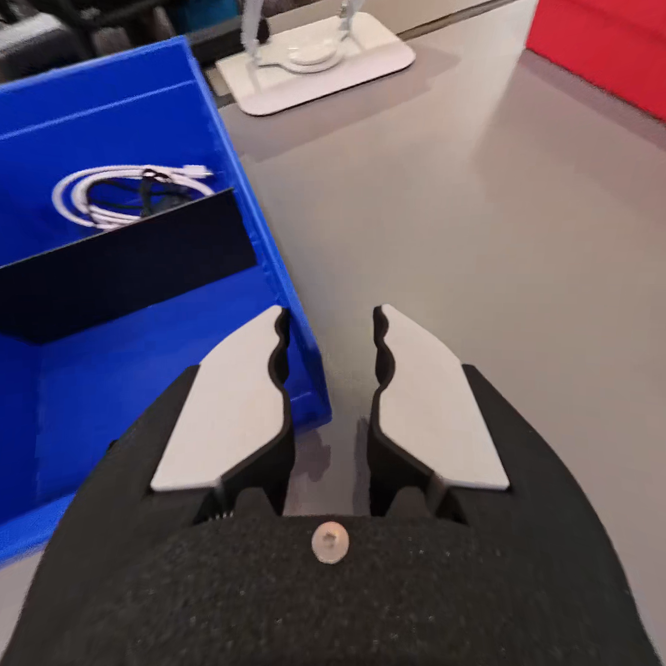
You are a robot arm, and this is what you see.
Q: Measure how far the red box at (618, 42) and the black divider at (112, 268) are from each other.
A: 49.8 centimetres
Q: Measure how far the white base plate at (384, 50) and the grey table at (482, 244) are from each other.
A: 32.0 centimetres
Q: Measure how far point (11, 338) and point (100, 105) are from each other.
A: 19.2 centimetres
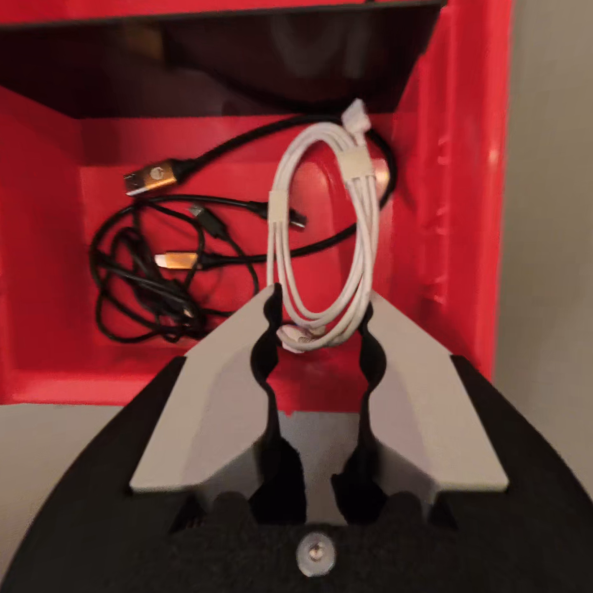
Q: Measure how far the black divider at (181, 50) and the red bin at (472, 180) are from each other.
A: 12.1 centimetres
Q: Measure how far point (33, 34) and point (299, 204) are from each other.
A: 12.0 centimetres
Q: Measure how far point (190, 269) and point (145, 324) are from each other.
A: 4.6 centimetres
